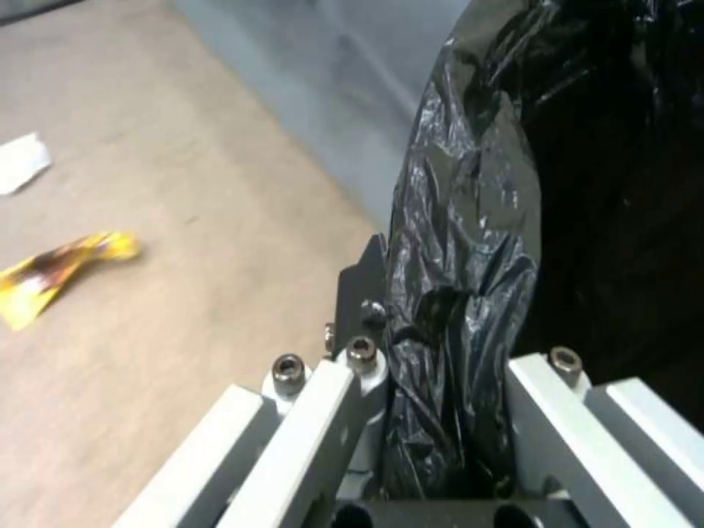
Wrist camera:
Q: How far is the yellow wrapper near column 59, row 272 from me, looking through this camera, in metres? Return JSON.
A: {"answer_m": 0.531}
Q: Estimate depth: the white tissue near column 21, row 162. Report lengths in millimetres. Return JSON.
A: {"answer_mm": 723}
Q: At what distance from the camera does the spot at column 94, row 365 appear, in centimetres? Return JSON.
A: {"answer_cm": 47.6}
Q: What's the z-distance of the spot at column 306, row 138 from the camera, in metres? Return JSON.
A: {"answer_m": 0.585}
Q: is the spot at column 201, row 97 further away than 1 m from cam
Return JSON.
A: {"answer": false}
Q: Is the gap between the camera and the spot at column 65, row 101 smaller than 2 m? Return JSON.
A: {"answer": true}
